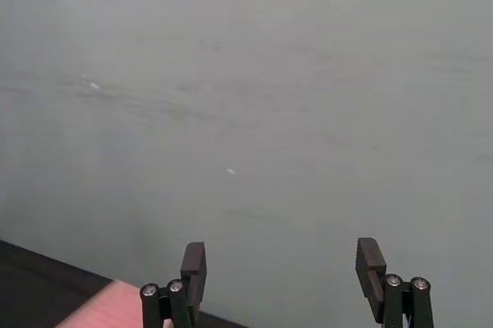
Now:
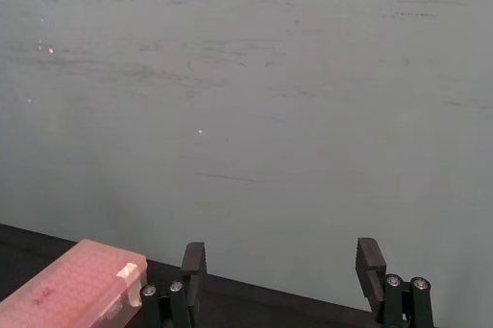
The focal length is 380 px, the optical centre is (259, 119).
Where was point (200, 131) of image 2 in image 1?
[228, 169]
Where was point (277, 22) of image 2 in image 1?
[308, 70]
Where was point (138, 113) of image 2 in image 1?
[170, 148]
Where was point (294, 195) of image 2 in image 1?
[318, 238]
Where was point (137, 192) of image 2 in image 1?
[165, 223]
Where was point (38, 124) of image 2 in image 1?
[76, 152]
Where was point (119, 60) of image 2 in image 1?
[155, 98]
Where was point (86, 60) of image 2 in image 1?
[125, 96]
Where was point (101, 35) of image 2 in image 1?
[140, 73]
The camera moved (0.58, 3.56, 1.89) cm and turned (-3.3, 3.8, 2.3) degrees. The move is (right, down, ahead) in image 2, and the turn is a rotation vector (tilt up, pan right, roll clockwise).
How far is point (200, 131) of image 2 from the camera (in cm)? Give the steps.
Same point in image 1: (228, 169)
Lens distortion: small
With the camera's turn undone = (228, 169) rotated by (3.3, -3.8, -2.3) degrees = (204, 149)
Shift in y = 149 - 131 = 18 px
Pixels from centre = 149 - 119 = 30 px
Depth = (focal length * move down - pixels from centre * move ahead) / shift = (380 * 3.56 - 30 * 1.89) / 18 = (1352.8 - 56.7) / 18 = 1296.1 / 18 = 72.0 cm
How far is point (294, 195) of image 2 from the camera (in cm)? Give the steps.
Same point in image 1: (318, 238)
Lens distortion: small
With the camera's turn undone = (318, 238) rotated by (3.3, -3.8, -2.3) degrees = (296, 212)
Shift in y = 212 - 195 = 17 px
Pixels from centre = 212 - 119 = 93 px
Depth = (focal length * move down - pixels from centre * move ahead) / shift = (380 * 3.56 - 93 * 1.89) / 17 = (1352.8 - 175.77) / 17 = 1177.03 / 17 = 69.2 cm
